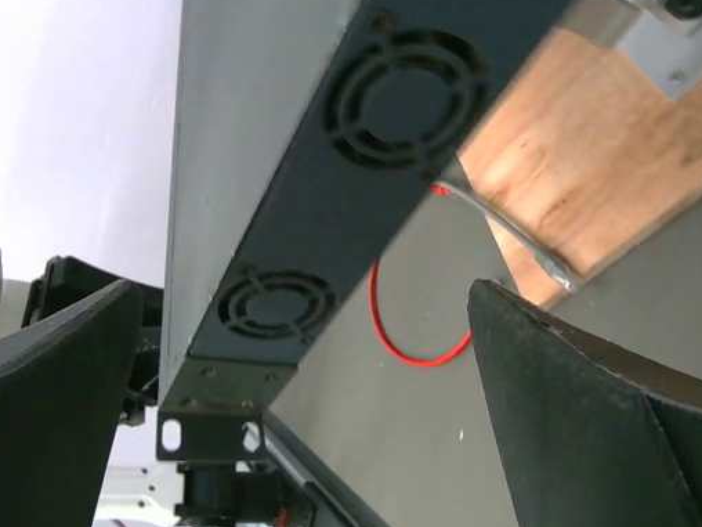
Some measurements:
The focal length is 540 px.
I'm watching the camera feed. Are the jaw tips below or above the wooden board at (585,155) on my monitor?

below

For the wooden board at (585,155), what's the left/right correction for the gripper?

right: 20.7 centimetres

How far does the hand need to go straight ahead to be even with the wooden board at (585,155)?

21.8 centimetres

